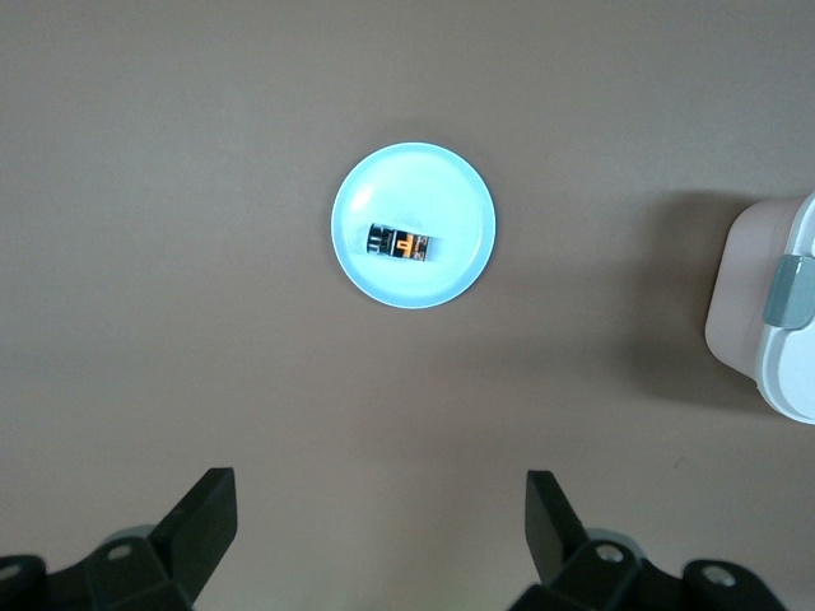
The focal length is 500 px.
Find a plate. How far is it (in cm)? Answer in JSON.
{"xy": [433, 178], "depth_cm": 56.2}
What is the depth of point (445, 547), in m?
0.649
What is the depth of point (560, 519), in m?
0.120
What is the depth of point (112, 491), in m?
0.634
